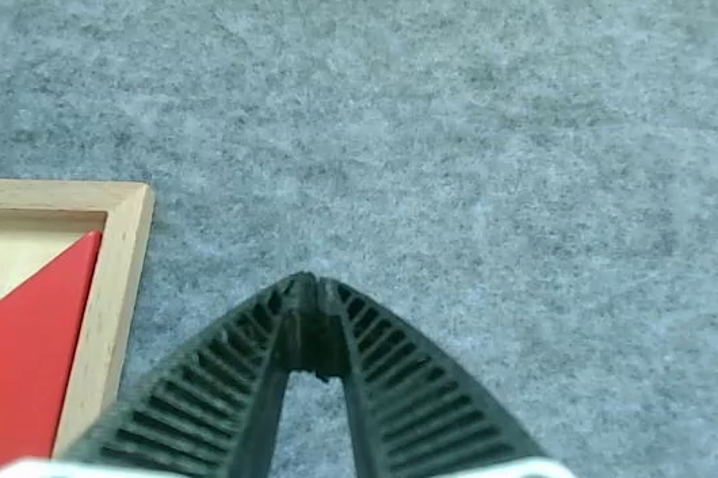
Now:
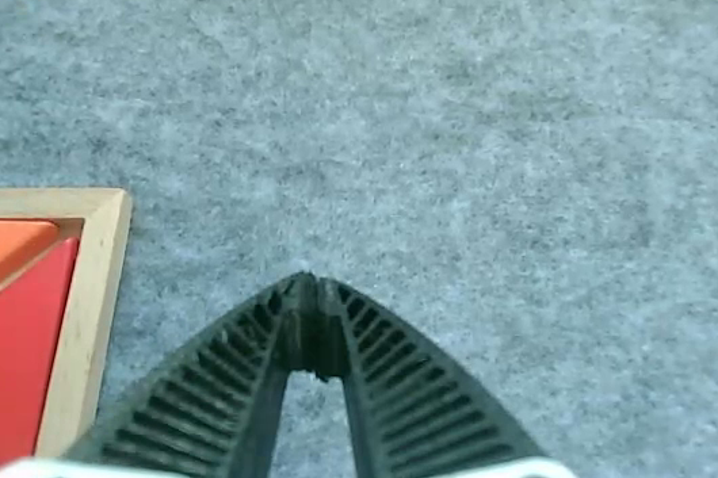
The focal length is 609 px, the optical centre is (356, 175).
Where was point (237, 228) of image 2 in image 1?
[259, 225]
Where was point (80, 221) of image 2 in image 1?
[103, 214]
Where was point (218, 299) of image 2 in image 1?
[239, 297]
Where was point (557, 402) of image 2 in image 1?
[577, 410]
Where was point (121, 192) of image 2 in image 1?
[144, 187]
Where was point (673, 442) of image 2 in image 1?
[694, 453]
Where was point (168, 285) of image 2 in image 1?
[189, 280]
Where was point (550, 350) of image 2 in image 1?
[571, 357]
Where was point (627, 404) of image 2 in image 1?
[648, 413]
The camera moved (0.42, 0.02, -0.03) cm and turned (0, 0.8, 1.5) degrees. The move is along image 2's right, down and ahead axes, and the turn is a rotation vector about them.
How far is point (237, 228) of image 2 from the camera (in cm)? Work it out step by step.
Match in image 1: (259, 225)
Lens distortion: small
Corrected for the turn = (259, 225) rotated by (0, -0.8, -1.5) degrees = (252, 228)
Parallax in x = 252 - 237 = 15 px
Pixels from centre = 252 - 356 = -104 px
Depth = (focal length * move right - pixels from centre * move ahead) / parallax = (609 * 0.42 - (-104) * (-0.03)) / 15 = (255.78 - 3.12) / 15 = 252.66 / 15 = 16.8 cm
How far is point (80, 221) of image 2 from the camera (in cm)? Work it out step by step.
Match in image 1: (103, 214)
Lens distortion: small
Corrected for the turn = (103, 214) rotated by (0, -0.8, -1.5) degrees = (94, 221)
Parallax in x = 94 - 80 = 14 px
Pixels from centre = 94 - 356 = -262 px
Depth = (focal length * move right - pixels from centre * move ahead) / parallax = (609 * 0.42 - (-262) * (-0.03)) / 14 = (255.78 - 7.86) / 14 = 247.92 / 14 = 17.7 cm
